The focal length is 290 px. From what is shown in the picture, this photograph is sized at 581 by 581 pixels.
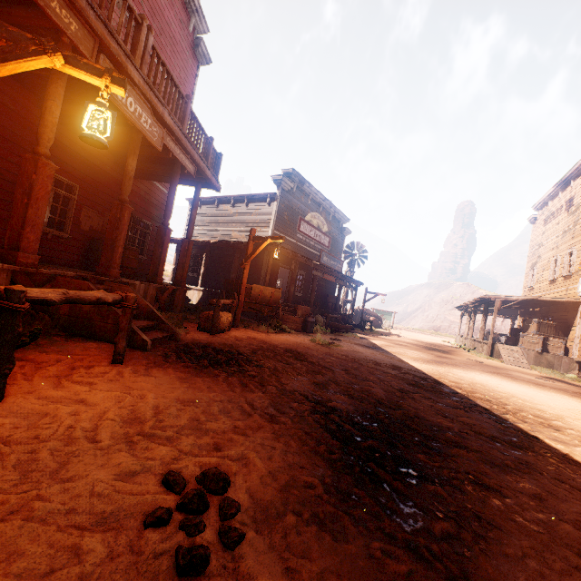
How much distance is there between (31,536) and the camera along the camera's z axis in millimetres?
1251

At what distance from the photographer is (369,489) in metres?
2.07

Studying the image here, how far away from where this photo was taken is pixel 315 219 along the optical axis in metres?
20.7

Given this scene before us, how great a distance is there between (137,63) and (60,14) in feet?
5.80

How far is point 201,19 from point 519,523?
1816 cm

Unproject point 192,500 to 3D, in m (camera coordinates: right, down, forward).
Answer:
(-0.53, 1.13, 1.56)

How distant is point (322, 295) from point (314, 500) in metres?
21.5

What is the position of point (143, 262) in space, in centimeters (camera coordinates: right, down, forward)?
(-622, -117, 1232)

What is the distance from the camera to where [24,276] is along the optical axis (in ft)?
14.3

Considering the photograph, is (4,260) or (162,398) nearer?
(162,398)

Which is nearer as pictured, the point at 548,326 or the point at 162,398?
the point at 162,398

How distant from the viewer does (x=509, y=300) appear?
16781 mm

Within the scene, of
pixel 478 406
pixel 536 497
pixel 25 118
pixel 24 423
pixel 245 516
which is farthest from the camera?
pixel 25 118

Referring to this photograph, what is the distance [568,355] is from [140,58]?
22.5 meters

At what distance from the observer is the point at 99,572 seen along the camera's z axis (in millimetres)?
1163

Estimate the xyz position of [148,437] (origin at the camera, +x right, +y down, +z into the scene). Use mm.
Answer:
(-1077, 1112, 2203)

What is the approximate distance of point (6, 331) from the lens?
7.42 feet

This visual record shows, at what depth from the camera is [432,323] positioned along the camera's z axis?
6066 cm

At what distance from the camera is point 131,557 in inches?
49.3

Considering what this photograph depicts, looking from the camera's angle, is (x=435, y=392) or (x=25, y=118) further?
(x=25, y=118)

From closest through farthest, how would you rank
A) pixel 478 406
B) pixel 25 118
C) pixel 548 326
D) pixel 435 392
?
pixel 478 406, pixel 435 392, pixel 25 118, pixel 548 326

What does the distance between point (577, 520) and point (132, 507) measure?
3.08 m

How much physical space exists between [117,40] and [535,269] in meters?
28.5
